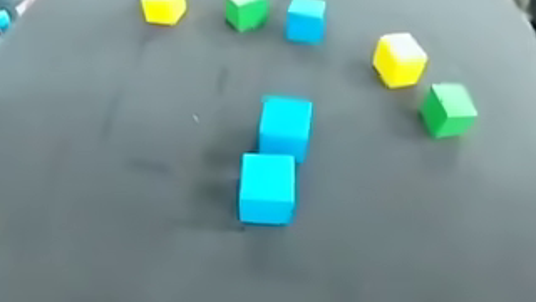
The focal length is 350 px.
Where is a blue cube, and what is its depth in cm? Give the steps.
Pixel: (268, 175)
Endpoints: (266, 155), (266, 223)
Apparent size = 223 - 155 = 68 px
True size ≈ 4.0 cm
Distance = focal length * true size / apparent size = 350 * 4.0 / 68 = 20.6 cm
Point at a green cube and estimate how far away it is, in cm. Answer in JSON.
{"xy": [448, 111], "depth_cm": 21.6}
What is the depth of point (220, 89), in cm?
26.8
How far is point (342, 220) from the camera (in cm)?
21.4
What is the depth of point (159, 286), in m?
0.20
